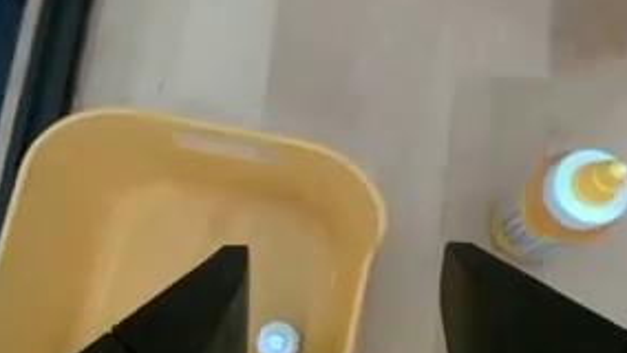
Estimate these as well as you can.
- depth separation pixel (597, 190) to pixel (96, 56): 121 mm
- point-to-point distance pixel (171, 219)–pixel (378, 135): 110 mm
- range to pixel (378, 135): 357 mm
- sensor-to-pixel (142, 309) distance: 79 mm
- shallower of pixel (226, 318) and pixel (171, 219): Pixel (226, 318)
